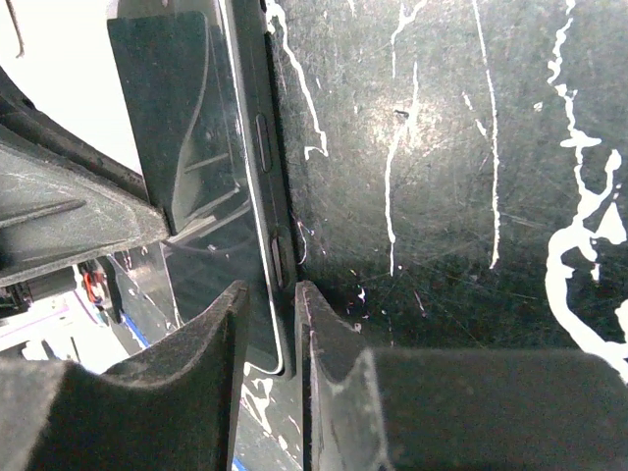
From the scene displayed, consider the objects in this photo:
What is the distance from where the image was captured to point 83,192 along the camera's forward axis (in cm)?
16.4

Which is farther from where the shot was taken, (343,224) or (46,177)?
(46,177)

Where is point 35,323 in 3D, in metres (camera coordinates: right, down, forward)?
(-0.471, 0.149, 0.689)

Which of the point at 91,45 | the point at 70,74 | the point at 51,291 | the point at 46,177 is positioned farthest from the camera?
the point at 51,291

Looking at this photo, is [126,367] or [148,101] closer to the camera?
[126,367]

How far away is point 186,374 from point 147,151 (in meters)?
0.145

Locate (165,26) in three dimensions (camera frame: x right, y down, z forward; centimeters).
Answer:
(-5.3, -7.4, 14.8)

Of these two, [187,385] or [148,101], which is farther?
[148,101]

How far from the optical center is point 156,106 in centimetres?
16.8

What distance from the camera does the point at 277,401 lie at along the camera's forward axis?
19.9cm

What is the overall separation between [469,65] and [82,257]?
0.514 ft

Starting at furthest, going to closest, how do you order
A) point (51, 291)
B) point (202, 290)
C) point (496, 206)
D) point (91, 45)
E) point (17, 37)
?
point (51, 291) → point (17, 37) → point (91, 45) → point (202, 290) → point (496, 206)

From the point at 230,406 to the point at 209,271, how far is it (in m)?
0.083

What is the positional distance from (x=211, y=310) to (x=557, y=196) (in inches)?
3.26

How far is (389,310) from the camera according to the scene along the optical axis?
0.409ft

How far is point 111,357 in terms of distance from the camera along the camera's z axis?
54.6 centimetres

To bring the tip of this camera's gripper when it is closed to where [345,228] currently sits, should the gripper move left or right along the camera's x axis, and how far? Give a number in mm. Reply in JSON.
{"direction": "right", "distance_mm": 25}

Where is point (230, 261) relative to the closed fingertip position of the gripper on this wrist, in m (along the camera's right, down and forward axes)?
(-0.018, -0.009, 0.021)

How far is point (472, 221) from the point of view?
3.79 inches

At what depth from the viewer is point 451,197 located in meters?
0.098

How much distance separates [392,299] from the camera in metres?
0.122

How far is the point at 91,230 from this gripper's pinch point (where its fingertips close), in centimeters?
8.1

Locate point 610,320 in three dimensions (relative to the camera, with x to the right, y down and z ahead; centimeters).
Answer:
(5.5, 1.6, 8.1)

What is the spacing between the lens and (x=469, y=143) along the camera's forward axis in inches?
3.60

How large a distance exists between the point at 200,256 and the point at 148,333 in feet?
0.676

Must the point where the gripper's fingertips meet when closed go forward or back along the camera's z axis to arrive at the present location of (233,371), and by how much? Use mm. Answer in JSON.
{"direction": "back", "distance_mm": 31}

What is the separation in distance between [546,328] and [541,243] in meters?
0.019
